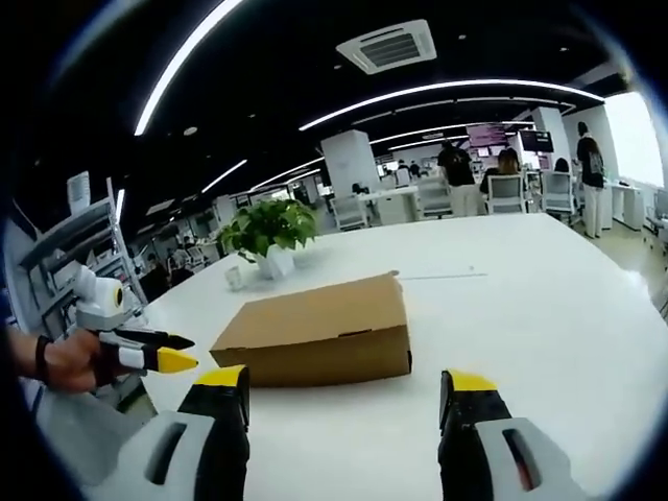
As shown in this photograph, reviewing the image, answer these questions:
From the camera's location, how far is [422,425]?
18.9 cm

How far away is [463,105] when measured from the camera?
3877 millimetres

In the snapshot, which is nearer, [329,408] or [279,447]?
[279,447]

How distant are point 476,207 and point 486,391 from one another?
2869mm

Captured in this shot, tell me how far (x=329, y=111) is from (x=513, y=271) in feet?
13.725

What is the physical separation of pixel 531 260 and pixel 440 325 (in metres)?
0.346

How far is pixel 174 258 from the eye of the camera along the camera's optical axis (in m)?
4.361

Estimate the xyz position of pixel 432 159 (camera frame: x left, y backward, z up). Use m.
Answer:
(-2.487, -5.304, 3.039)

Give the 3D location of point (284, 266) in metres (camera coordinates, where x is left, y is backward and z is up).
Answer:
(0.228, -0.827, 0.003)

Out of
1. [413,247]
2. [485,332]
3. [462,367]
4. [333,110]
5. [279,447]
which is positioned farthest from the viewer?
[333,110]

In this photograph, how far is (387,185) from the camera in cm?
533.9

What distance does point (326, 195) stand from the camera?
560.7 centimetres

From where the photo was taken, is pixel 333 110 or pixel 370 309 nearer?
pixel 370 309

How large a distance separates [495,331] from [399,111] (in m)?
5.587

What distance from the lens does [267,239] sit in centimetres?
70.8

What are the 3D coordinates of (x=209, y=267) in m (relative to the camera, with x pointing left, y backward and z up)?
(1.068, -1.523, -0.002)

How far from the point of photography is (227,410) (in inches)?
2.51

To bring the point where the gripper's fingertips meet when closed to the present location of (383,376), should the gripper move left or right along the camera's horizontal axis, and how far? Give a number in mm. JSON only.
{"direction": "right", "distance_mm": 43}

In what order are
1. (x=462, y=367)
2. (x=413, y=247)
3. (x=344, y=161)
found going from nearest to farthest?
(x=462, y=367) < (x=413, y=247) < (x=344, y=161)

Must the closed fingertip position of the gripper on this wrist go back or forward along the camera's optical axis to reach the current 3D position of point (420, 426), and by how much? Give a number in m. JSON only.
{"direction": "forward", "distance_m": 0.061}

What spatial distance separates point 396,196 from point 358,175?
105.27 inches

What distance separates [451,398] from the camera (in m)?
0.074

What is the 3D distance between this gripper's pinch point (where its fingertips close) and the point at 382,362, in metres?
0.154

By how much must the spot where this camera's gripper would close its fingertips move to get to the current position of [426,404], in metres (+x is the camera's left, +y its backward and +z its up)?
(-0.087, -0.087, -0.108)

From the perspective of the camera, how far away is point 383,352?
0.254 meters

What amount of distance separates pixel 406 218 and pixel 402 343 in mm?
3129

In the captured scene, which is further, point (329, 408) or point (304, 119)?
point (304, 119)
